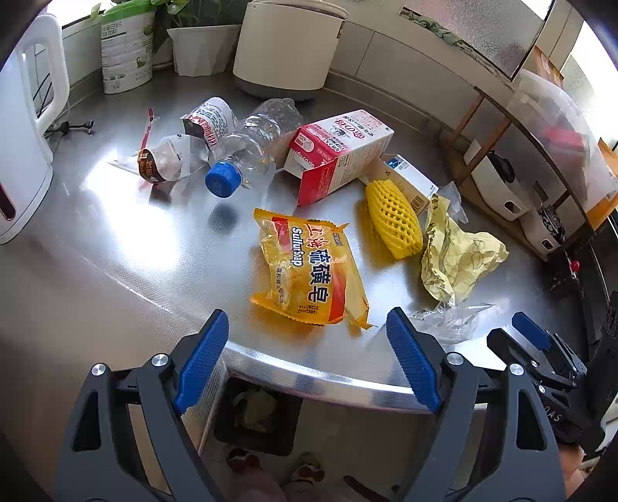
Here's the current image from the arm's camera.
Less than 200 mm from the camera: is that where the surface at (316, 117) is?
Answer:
nope
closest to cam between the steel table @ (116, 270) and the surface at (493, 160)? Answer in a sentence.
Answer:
The steel table @ (116, 270) is nearer.
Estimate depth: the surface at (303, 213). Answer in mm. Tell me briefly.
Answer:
About 240 mm from the camera.
